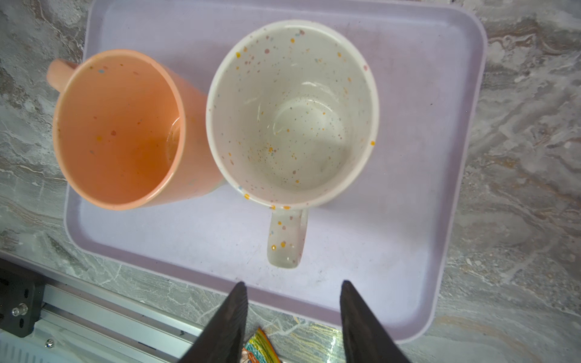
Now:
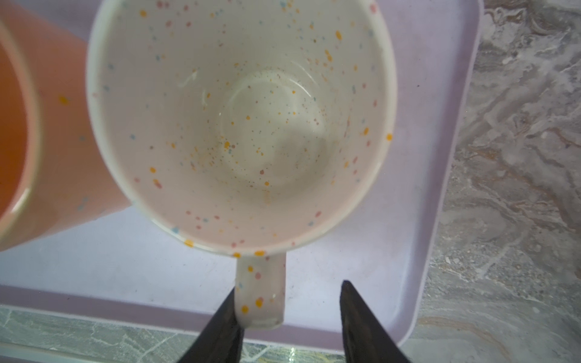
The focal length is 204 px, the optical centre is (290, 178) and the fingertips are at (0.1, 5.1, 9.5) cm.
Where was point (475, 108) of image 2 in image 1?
[489, 121]
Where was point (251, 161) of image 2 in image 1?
[287, 163]
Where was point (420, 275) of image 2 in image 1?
[437, 273]
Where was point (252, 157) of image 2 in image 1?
[288, 160]
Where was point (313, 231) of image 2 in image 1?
[320, 198]
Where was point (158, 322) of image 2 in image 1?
[215, 287]
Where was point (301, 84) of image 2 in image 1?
[330, 108]
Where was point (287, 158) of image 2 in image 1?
[315, 163]
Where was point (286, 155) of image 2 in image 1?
[314, 161]
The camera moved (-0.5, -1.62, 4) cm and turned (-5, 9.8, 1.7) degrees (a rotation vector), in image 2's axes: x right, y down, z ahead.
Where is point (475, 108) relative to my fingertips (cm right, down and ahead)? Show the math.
In image 1: (489, 121)
Lens distortion: small
With the camera's turn undone = (489, 121) rotated by (5, -9.8, -1.7) degrees = (433, 106)
Parallax in x = 433 - 475 = -42 px
Pixels from centre = 433 - 290 = 143 px
Depth = (focal length * move right - pixels from centre * move ahead) / parallax = (204 * (-0.5) - 143 * 4) / (-42) = (-102 - 572) / (-42) = -674 / (-42) = 16.0 cm
Right of the camera ~ 14.5 cm
Down from the camera ~ -5.1 cm
Offset = (right, down, depth) - fingertips = (14.5, -5.1, 16.0) - (0.1, 5.1, 9.5) = (14.4, -10.2, 6.5) cm
Between the fingers? no
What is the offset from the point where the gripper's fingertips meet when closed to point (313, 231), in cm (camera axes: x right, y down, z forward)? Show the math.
In image 1: (320, 198)
Lens distortion: small
With the camera's turn undone = (320, 198) rotated by (5, -9.8, -1.7) degrees = (285, 180)
Parallax in y = 180 - 231 = -51 px
Pixels from centre = 180 - 178 = 2 px
Depth = (focal length * move down - pixels from centre * move ahead) / parallax = (204 * (-1.62) - 2 * 4) / (-51) = (-330.48 - 8) / (-51) = -338.48 / (-51) = 6.6 cm
Right of the camera = (x - centre x) * depth / focal length = (313 - 290) * 6.6 / 204 = 0.7 cm
Down from the camera = (y - centre y) * depth / focal length = (231 - 178) * 6.6 / 204 = 1.7 cm
Offset = (right, down, depth) - fingertips = (0.7, 1.7, 6.6) - (0.1, 5.1, 9.5) = (0.6, -3.4, -2.9) cm
Between the fingers? no
